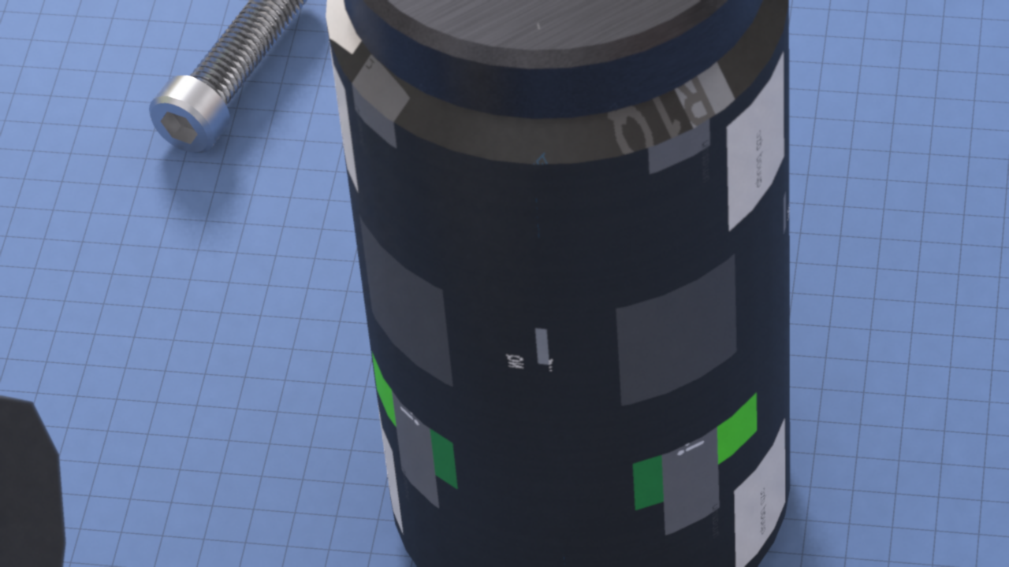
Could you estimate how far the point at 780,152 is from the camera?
0.604 meters

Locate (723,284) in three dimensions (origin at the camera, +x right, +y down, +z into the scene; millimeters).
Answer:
(36, 0, 605)

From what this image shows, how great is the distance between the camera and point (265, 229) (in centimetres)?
74.3

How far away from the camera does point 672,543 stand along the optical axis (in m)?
0.646

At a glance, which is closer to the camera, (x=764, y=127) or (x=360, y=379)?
(x=764, y=127)

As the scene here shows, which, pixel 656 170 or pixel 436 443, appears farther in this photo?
pixel 436 443

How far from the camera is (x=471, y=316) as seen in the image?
1.973 ft

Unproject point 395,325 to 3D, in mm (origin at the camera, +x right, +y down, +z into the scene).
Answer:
(-18, 7, 621)

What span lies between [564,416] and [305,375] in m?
0.113

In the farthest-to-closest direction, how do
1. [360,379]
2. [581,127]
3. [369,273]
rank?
[360,379] > [369,273] > [581,127]

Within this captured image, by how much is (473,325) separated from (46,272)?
0.162m

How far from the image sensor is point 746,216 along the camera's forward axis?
1.965ft

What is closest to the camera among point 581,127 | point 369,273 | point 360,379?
point 581,127

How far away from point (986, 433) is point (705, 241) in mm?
124

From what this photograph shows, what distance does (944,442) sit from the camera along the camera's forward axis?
696 mm

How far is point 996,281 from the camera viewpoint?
722mm

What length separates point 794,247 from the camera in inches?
28.80

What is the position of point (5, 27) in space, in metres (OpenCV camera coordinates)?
(-0.107, -0.055, 0.787)

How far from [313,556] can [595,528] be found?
0.072 m

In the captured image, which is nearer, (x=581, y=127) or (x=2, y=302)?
(x=581, y=127)

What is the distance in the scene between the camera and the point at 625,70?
560mm

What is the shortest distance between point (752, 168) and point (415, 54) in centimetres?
6.2

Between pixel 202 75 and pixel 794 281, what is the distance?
0.131m
